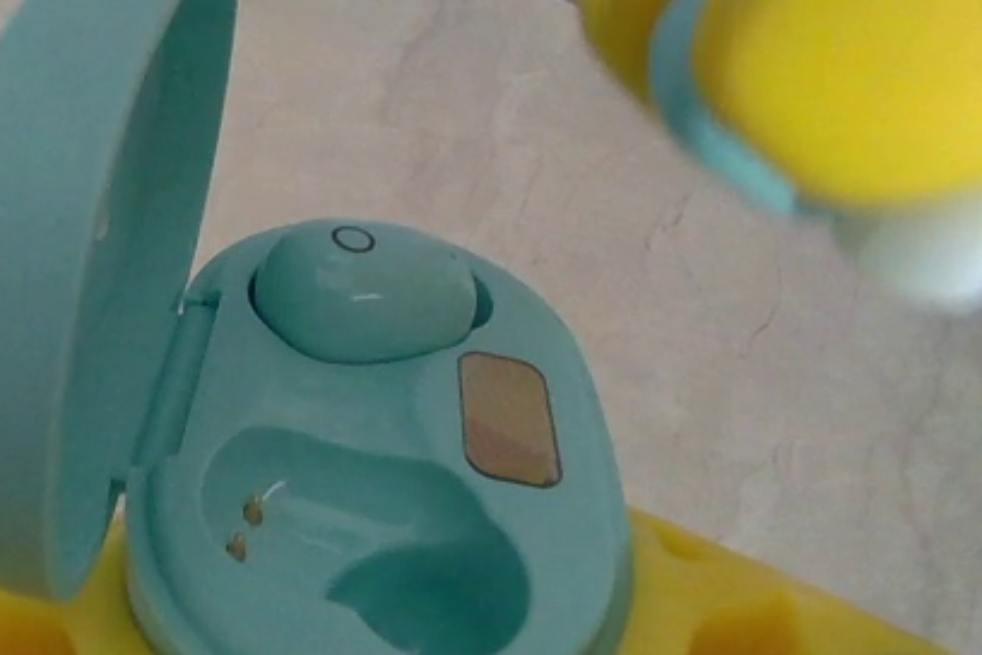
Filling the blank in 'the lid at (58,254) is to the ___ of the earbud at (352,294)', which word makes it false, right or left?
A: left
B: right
B
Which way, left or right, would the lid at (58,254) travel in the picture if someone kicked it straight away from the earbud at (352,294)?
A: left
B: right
A
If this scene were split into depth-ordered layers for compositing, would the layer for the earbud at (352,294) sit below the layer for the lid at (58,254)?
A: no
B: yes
B
